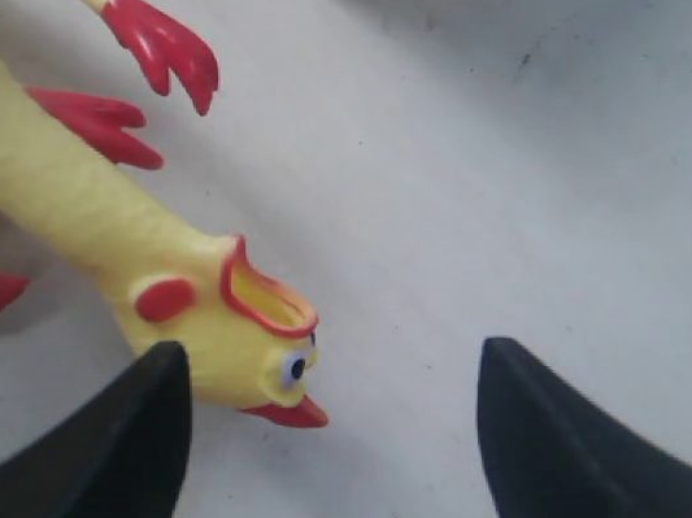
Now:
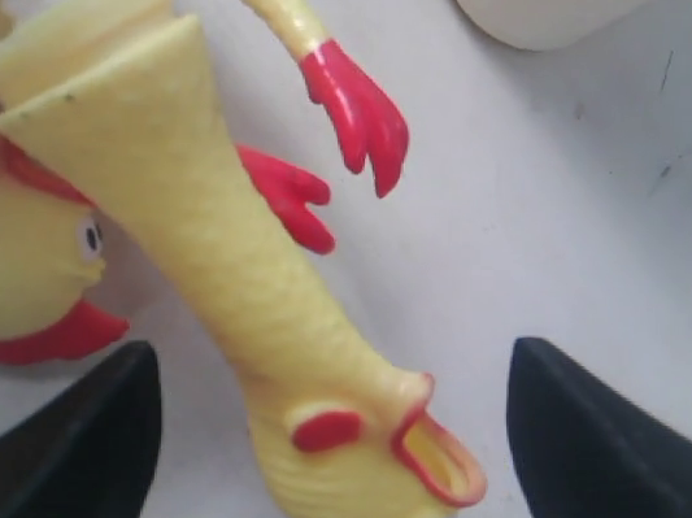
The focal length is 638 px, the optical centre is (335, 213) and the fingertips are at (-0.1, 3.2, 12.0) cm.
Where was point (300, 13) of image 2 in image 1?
out of view
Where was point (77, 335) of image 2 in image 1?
out of view
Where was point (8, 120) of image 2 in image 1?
out of view
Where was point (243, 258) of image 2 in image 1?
[41, 168]
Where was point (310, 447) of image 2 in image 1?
[157, 317]
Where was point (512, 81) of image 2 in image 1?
[358, 9]
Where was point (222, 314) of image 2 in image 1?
[38, 217]
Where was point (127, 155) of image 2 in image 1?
out of view
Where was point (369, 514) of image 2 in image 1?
[227, 364]
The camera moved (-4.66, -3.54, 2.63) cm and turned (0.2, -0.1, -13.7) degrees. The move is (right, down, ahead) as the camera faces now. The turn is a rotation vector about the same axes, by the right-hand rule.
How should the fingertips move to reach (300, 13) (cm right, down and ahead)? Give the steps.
Same point in image 1: out of view, so can't triangulate
Estimated depth ≈ 17.5 cm
Right of the camera = (x - centre x) * depth / focal length = (300 - 335) * 17.5 / 638 = -1.0 cm
Down from the camera = (y - centre y) * depth / focal length = (13 - 213) * 17.5 / 638 = -5.5 cm
Offset = (right, down, depth) - fingertips = (-1.0, -5.5, 17.5) - (-0.1, 3.2, 12.0) = (-0.9, -8.7, 5.5) cm
Between the fingers? no
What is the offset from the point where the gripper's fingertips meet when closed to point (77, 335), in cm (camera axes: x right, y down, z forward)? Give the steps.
Same point in image 1: out of view, so can't triangulate
Estimated depth ≈ 19.5 cm
Right of the camera = (x - centre x) * depth / focal length = (77 - 335) * 19.5 / 638 = -7.9 cm
Down from the camera = (y - centre y) * depth / focal length = (335 - 213) * 19.5 / 638 = 3.7 cm
Offset = (right, down, depth) - fingertips = (-7.9, 3.7, 19.5) - (-0.1, 3.2, 12.0) = (-7.8, 0.5, 7.5) cm
Between the fingers? no
